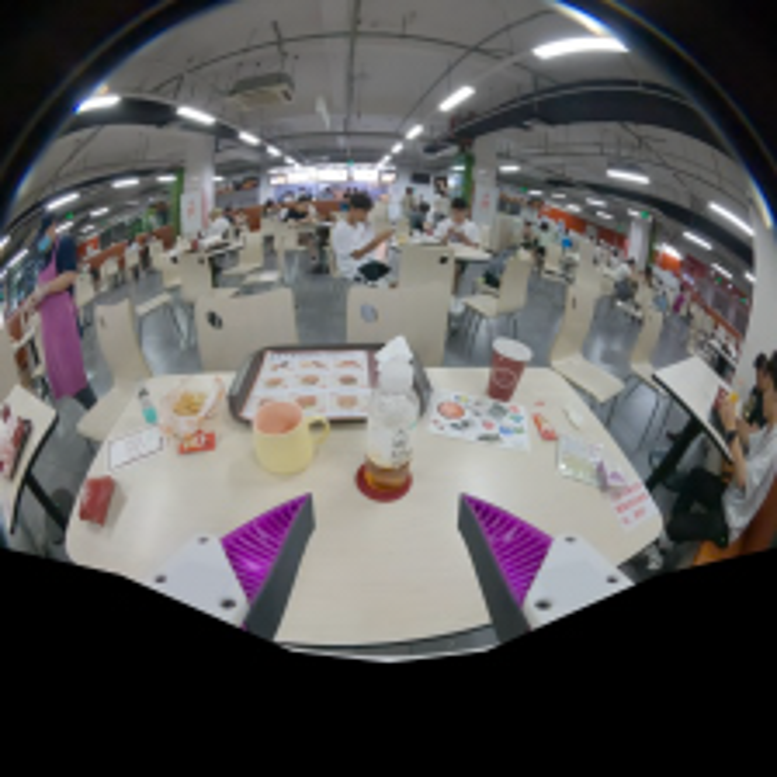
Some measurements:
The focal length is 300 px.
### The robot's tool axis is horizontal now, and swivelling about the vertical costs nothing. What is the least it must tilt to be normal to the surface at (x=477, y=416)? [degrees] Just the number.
89

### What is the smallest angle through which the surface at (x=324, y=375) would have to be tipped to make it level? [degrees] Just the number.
1

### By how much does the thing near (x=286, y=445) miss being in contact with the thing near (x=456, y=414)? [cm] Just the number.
20.7

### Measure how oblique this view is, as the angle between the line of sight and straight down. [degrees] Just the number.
54

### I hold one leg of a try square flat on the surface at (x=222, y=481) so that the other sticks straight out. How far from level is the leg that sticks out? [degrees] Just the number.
90

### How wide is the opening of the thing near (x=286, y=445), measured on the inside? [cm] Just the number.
7.9

